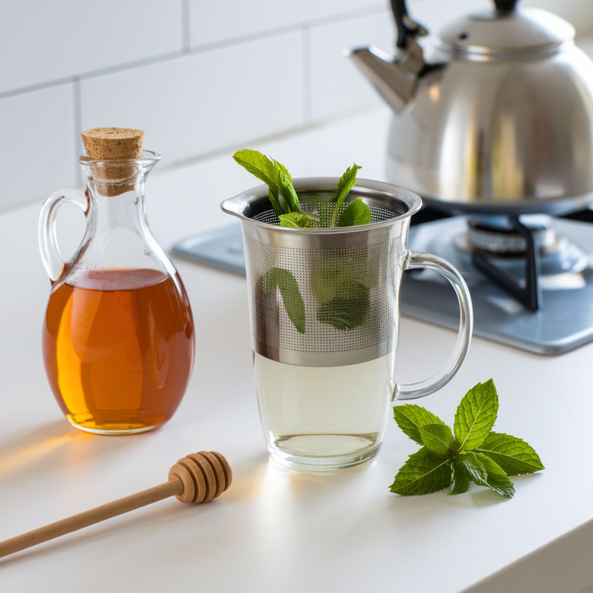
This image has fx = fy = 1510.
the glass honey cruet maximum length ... 0.158 m
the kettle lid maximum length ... 0.094 m
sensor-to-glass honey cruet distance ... 0.771 m
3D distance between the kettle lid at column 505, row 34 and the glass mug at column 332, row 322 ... 0.381 m
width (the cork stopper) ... 0.034 m
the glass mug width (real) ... 0.106 m
